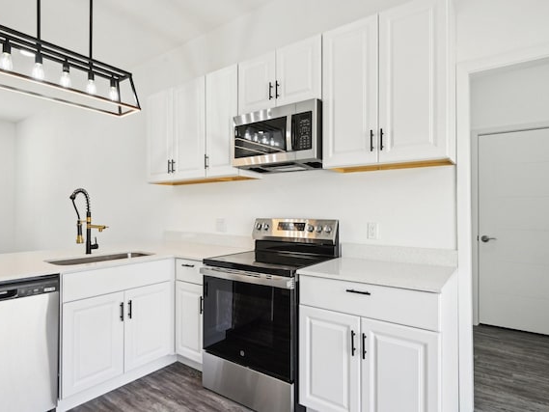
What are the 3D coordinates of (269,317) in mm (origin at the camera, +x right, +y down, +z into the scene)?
(-27, 645, 1935)

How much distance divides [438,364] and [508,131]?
9.42ft

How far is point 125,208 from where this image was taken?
155 inches

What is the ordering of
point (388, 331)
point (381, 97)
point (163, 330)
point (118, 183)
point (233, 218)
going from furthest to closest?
point (118, 183) → point (233, 218) → point (163, 330) → point (381, 97) → point (388, 331)

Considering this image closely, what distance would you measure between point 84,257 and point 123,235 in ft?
4.91

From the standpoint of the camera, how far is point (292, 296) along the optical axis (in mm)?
1839

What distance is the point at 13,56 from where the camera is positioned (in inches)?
138

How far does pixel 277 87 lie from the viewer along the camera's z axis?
90.6 inches

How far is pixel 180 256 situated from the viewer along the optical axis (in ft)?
8.22

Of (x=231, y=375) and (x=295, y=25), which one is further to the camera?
(x=295, y=25)

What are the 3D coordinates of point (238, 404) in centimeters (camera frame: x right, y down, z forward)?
(-22, 123, 209)

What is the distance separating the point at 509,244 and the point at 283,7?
3152mm

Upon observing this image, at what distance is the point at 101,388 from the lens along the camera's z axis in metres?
2.20

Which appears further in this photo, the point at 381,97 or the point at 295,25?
the point at 295,25

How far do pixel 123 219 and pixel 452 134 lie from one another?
352 cm

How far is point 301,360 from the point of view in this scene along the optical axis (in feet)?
6.01

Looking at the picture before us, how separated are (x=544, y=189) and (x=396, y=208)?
2097mm

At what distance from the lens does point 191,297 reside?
7.99ft

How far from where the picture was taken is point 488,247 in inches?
138

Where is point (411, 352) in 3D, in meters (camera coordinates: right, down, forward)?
(0.62, 0.66, 1.50)

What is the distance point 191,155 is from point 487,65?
216cm

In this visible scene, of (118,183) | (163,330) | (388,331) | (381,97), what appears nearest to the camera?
(388,331)

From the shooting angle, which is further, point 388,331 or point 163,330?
point 163,330
